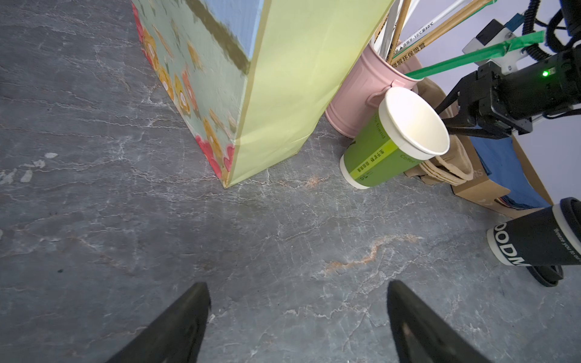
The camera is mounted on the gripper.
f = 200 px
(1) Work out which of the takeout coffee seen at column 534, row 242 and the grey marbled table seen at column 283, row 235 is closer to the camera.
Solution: The grey marbled table.
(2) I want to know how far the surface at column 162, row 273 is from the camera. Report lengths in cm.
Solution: ~17.1 centimeters.
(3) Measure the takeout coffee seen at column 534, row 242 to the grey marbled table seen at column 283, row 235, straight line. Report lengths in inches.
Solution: ~15.0 inches.
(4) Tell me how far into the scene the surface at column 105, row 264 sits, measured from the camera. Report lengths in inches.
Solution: ~6.3 inches.
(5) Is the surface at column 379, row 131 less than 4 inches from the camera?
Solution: No.
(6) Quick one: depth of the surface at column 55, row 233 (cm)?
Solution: ~15.7 centimeters.
